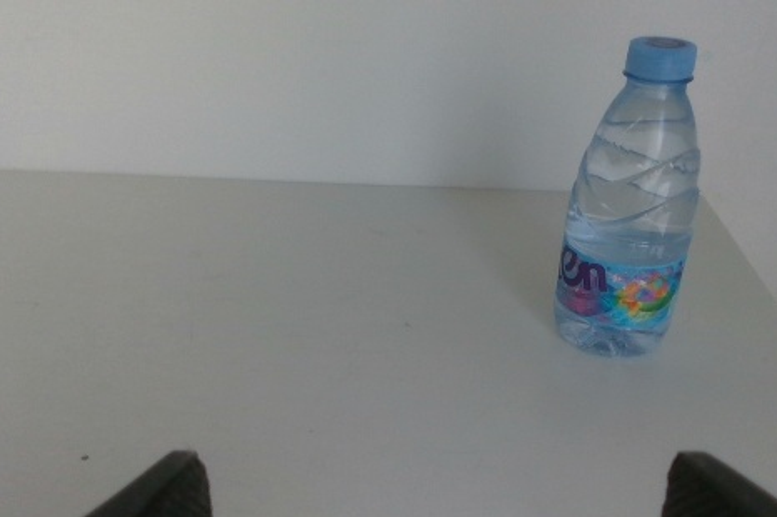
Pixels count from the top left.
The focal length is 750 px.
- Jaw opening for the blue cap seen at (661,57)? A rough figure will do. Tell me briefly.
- My estimate is 3cm.
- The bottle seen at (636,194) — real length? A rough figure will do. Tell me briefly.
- About 17cm.
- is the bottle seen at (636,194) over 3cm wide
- yes
